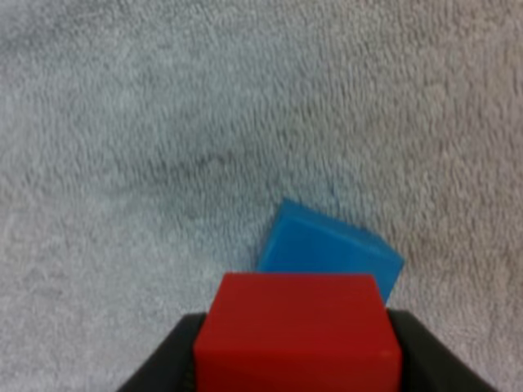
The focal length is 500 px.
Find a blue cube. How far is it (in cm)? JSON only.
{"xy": [327, 249], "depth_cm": 15.1}
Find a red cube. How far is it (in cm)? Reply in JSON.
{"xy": [298, 331], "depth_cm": 9.5}
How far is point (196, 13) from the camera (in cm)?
17.4
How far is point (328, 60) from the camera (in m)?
0.18
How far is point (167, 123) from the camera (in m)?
0.18
